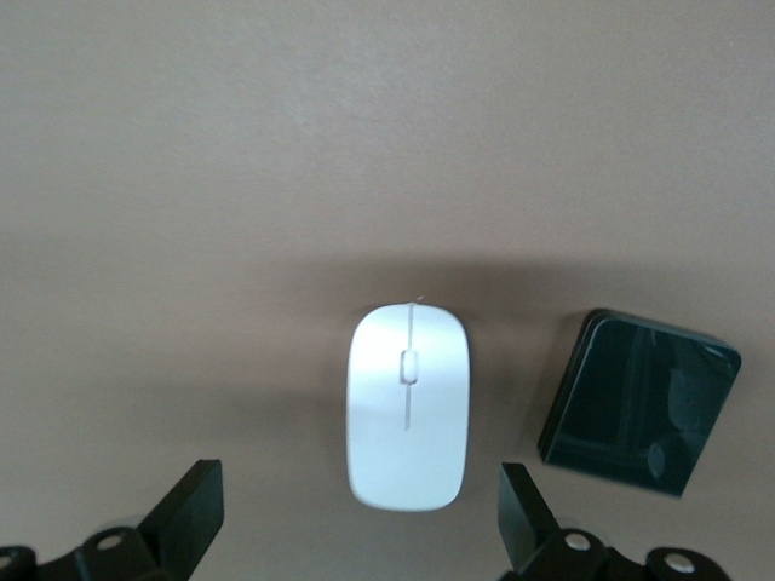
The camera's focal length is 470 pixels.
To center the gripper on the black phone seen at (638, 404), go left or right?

Right, judging by the image.

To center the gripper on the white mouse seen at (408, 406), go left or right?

Right, judging by the image.

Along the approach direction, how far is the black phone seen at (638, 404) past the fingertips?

Close to 6.6 centimeters.

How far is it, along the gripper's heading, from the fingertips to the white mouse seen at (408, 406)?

6.3 centimeters or so.

